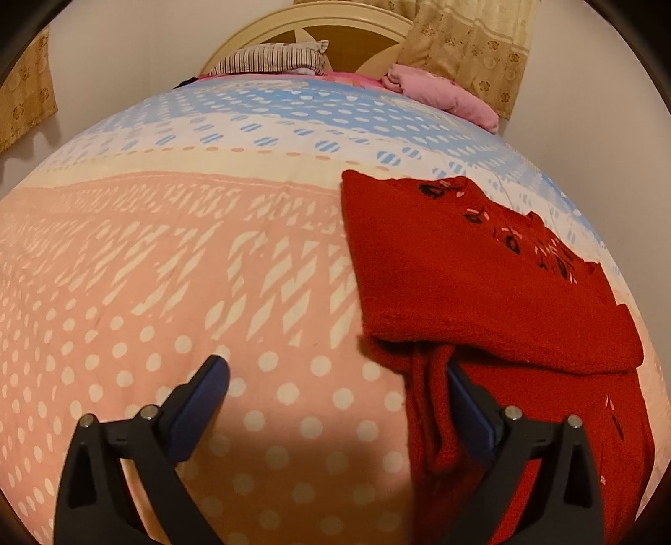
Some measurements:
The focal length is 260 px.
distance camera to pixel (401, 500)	7.5 cm
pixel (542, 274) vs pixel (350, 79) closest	pixel (542, 274)
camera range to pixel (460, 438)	7.6 cm
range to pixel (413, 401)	10.3 cm
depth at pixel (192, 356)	10.7 cm
